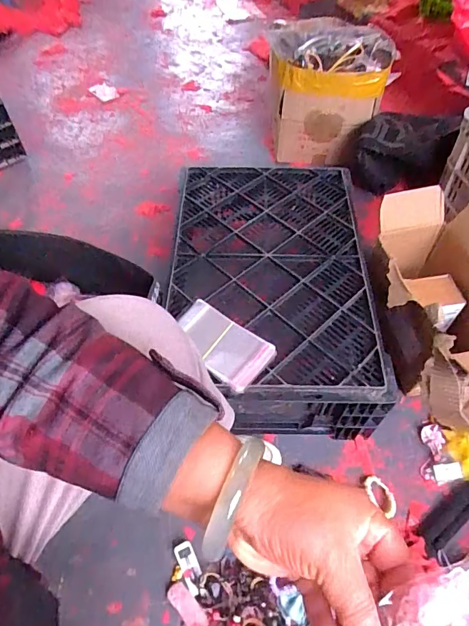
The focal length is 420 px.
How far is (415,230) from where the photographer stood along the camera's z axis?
0.84 m

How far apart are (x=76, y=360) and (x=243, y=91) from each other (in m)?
1.50

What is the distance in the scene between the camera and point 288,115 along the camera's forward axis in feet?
3.83

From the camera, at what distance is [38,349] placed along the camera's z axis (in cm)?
27.6

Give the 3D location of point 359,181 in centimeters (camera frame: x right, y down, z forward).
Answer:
(34.2, -35.8, 113.7)

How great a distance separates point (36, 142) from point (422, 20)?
1353 millimetres

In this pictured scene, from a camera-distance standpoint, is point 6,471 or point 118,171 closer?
point 6,471

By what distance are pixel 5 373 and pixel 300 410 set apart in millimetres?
511

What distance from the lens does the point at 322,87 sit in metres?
1.08

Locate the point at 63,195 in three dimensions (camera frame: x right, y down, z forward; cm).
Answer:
(-51.4, -35.5, 129.3)

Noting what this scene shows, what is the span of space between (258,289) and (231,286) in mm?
49

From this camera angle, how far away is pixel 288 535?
0.23 m

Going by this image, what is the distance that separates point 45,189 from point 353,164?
90.5cm

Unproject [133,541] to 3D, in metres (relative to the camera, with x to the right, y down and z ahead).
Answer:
(-0.165, 0.373, 0.693)

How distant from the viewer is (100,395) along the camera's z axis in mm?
265

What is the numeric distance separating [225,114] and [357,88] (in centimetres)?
53.7

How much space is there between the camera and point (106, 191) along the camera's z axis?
1.26 m

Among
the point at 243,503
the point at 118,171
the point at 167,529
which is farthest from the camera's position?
the point at 118,171

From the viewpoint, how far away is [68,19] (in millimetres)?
2086

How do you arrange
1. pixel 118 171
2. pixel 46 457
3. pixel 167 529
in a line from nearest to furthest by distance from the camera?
pixel 46 457
pixel 167 529
pixel 118 171

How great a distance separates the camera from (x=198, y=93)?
1569 mm

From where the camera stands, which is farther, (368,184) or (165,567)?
(368,184)

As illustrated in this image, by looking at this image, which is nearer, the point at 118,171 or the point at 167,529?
the point at 167,529
